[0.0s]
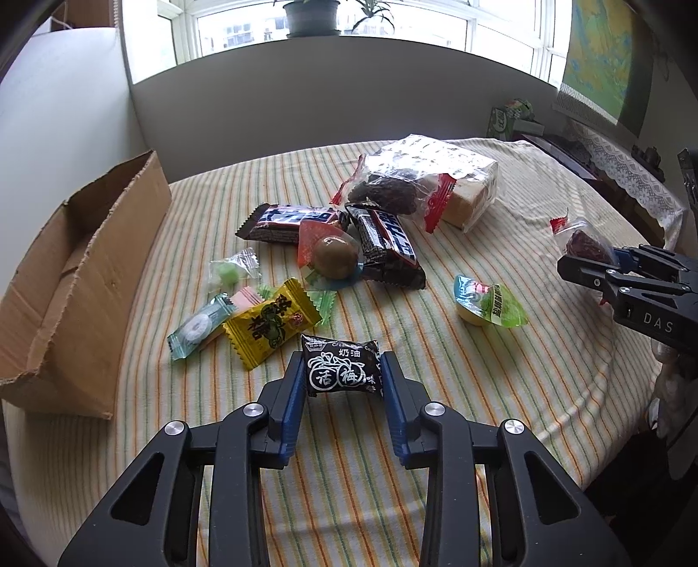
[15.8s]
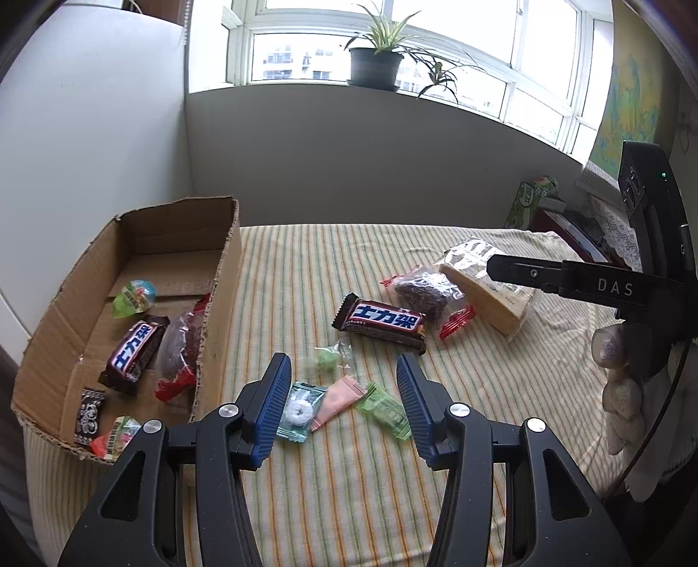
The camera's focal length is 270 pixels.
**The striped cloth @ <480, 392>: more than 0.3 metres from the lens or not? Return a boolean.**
False

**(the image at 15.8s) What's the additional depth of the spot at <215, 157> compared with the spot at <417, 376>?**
Around 0.501 metres.

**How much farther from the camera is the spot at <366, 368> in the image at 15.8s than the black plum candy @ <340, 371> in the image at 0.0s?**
0.096 metres.

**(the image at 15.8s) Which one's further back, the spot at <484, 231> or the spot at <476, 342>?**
The spot at <484, 231>.

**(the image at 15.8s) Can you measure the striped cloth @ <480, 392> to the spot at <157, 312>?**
Around 0.292 metres.

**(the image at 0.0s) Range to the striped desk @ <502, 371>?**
Around 0.122 metres.

